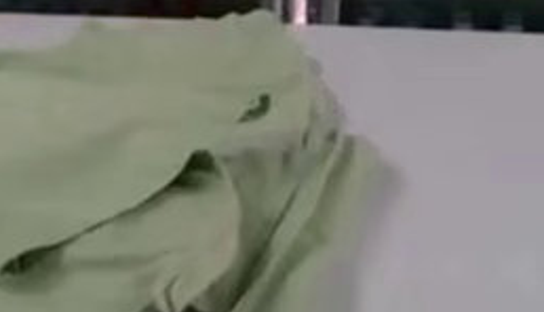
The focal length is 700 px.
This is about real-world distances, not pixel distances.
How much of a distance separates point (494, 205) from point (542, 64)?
0.190 metres

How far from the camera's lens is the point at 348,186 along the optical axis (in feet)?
1.151

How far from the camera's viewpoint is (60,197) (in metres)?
0.334

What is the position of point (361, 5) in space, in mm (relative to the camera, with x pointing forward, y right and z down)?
(1269, 150, -262)

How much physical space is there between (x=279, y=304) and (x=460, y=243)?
8.9cm

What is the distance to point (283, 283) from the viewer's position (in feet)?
0.931

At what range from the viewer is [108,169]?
0.361 m

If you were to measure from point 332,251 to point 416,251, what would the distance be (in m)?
0.035

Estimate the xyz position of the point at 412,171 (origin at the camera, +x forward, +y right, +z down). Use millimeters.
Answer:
(373, 69, 8)

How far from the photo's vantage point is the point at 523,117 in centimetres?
42.7

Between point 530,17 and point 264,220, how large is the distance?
3.289 ft

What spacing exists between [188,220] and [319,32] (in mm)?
289

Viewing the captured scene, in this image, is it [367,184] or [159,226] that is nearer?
[159,226]

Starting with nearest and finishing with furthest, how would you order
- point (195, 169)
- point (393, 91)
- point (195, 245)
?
1. point (195, 245)
2. point (195, 169)
3. point (393, 91)

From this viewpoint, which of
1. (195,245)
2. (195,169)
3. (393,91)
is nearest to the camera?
(195,245)

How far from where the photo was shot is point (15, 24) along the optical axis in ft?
1.988

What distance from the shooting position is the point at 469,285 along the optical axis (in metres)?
0.291

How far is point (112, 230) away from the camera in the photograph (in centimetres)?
30.8

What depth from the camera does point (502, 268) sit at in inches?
11.88

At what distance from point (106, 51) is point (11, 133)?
13.6cm

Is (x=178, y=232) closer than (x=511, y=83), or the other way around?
(x=178, y=232)

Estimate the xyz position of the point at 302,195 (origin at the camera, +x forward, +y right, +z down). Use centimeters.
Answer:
(33.7, 1.3, 1.9)
